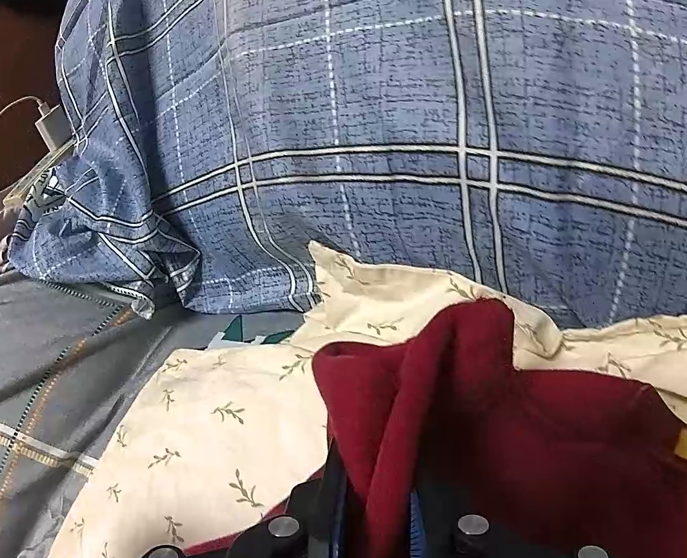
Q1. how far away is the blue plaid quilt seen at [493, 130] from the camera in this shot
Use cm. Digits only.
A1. 15.8

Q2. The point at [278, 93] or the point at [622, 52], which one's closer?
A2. point at [622, 52]

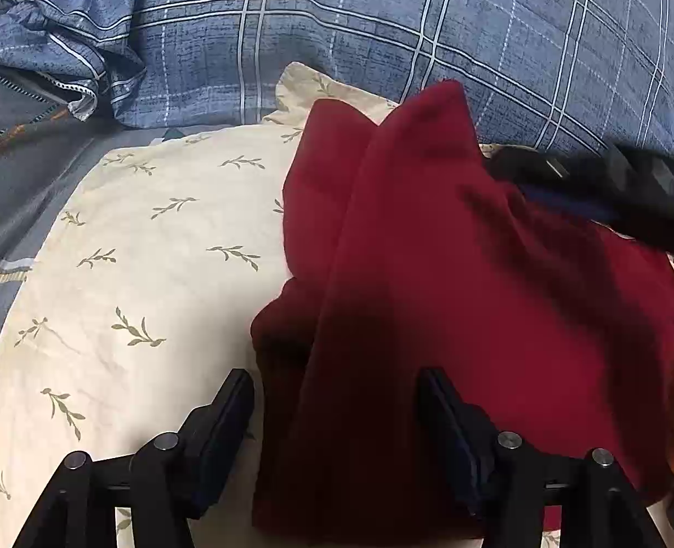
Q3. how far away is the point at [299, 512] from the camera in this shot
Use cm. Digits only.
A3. 7.5

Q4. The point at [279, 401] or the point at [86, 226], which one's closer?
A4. point at [279, 401]

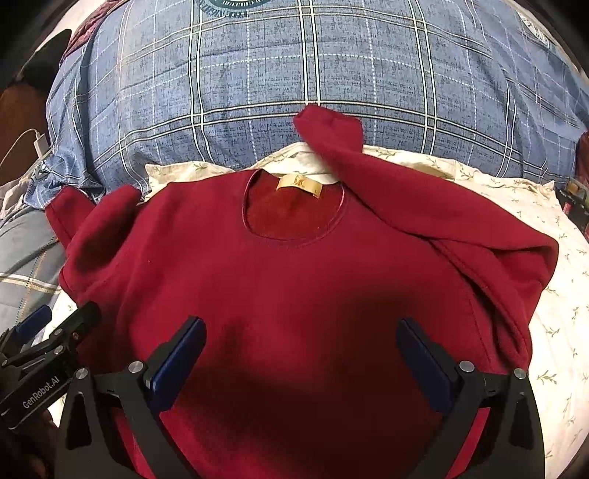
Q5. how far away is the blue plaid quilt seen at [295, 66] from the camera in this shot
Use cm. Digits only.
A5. 20.2

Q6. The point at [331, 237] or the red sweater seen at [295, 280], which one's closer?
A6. red sweater seen at [295, 280]

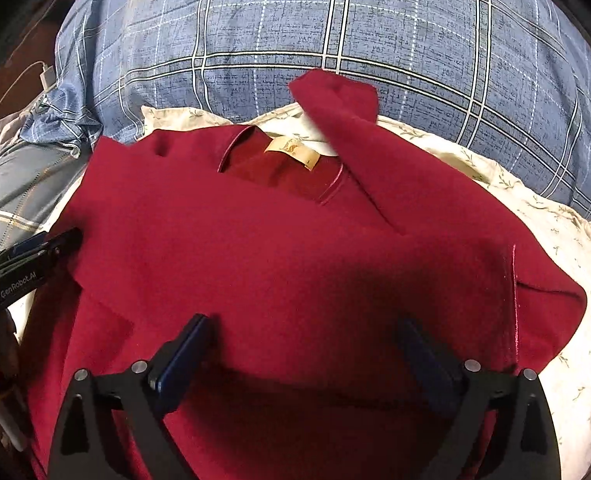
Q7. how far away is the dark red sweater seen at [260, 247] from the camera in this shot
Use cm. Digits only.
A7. 11.3

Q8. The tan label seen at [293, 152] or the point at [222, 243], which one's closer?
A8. point at [222, 243]

